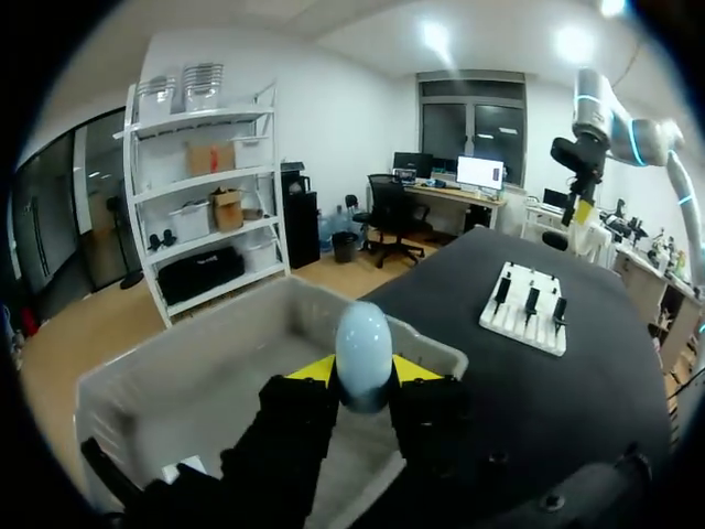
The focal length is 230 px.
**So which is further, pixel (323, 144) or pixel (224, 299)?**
pixel (323, 144)

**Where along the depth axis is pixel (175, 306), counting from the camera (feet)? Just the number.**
4.1

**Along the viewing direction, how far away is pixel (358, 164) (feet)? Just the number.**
8.5

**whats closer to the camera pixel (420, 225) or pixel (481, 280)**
pixel (481, 280)

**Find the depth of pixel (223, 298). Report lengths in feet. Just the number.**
5.2

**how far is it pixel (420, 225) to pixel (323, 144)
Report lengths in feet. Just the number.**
4.3

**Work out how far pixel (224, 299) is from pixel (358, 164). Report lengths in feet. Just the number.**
6.8

